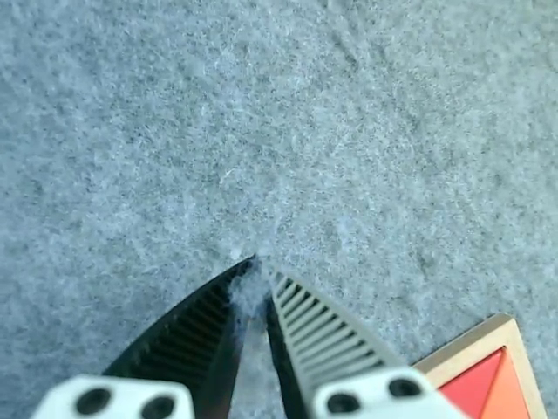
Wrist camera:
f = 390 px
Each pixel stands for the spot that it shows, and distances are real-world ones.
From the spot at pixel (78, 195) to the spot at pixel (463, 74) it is 16.4 centimeters.
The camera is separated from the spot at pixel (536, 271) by 19.2 centimeters.
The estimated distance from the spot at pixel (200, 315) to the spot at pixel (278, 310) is 2.1 centimeters.
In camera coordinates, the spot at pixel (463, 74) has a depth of 17.3 centimeters.
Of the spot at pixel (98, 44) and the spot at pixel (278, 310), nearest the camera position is the spot at pixel (278, 310).
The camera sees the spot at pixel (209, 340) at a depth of 9.6 centimeters.
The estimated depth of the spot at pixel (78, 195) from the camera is 13.8 centimeters.
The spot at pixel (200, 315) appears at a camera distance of 10.2 centimeters.
